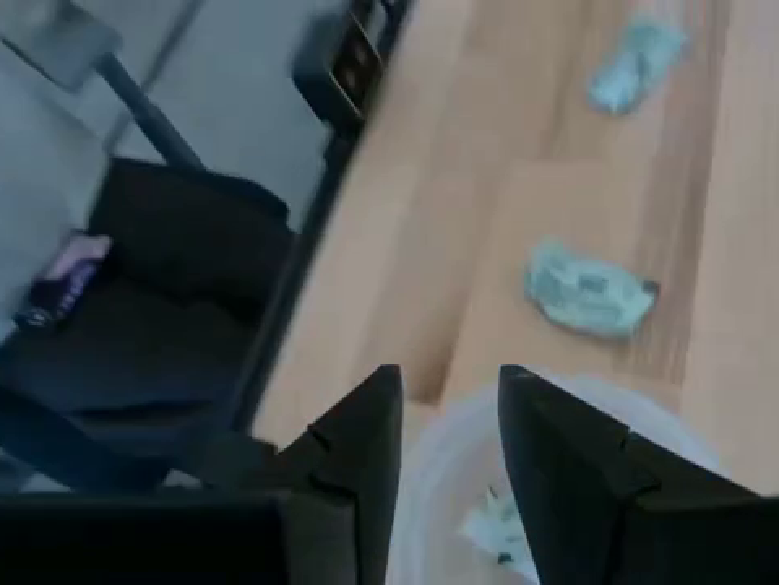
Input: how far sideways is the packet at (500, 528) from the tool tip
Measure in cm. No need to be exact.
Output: right: 3
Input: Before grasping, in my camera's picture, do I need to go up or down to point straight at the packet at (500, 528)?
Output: down
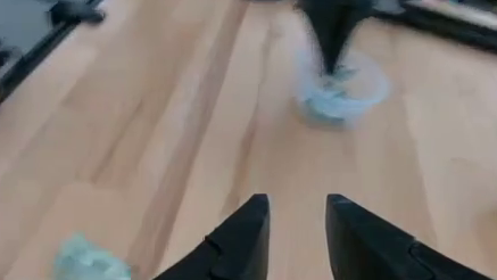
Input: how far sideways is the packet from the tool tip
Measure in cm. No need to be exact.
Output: left: 13
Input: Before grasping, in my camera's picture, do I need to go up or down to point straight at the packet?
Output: down
